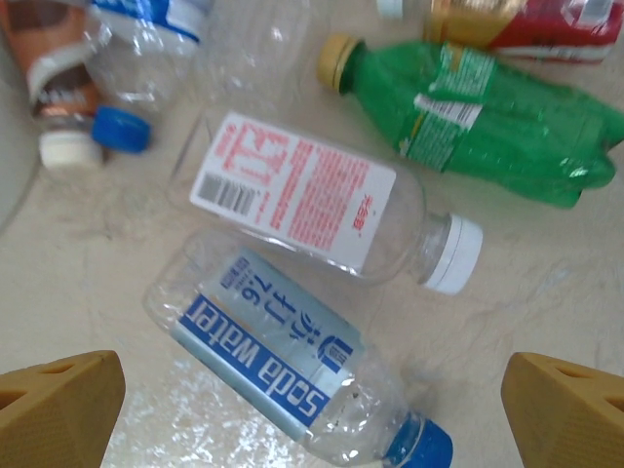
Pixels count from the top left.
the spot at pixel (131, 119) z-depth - 222 mm
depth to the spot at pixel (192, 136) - 200 mm
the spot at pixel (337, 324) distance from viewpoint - 175 mm
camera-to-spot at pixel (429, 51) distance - 211 mm
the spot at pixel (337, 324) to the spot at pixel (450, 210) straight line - 102 mm
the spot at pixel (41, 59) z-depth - 215 mm
